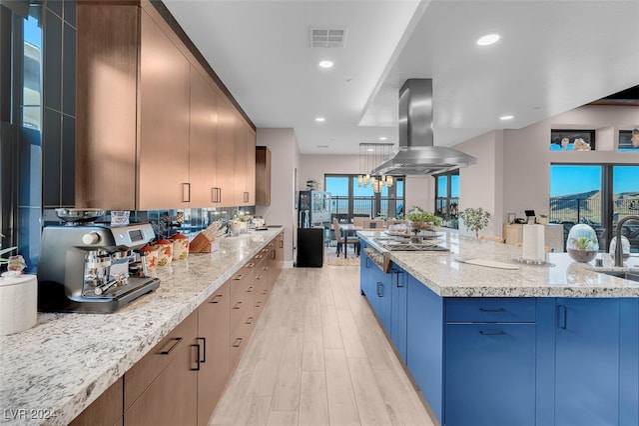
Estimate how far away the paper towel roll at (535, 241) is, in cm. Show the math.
Opposite edges: (534, 224), (534, 262)
Physical span ≈ 25.9 cm
Span in pixels = 262 - 224 = 38 px
Focal length ≈ 310 px
Depth = focal length × physical span / span in pixels = 310 × 25.9 / 38 = 211.3 cm
